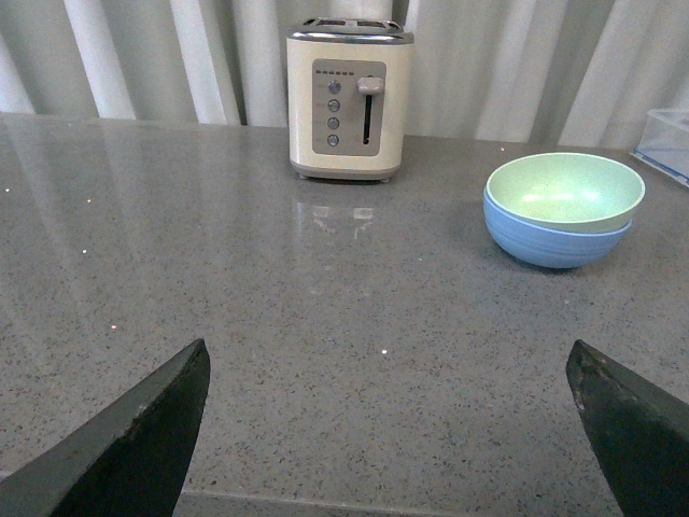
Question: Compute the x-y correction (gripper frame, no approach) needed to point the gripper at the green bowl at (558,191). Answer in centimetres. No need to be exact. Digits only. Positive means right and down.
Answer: [+22, +9]

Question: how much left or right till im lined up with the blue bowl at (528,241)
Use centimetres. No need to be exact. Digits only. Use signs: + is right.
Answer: +16

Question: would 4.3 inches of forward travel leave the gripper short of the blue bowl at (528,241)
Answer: yep

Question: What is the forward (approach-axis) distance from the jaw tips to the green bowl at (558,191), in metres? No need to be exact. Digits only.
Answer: 0.36

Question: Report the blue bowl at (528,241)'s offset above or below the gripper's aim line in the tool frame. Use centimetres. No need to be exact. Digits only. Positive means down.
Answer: +10

